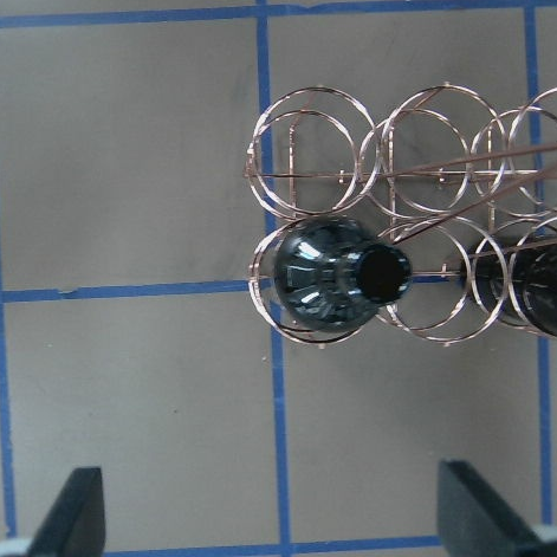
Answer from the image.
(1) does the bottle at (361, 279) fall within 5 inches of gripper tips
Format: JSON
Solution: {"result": true}
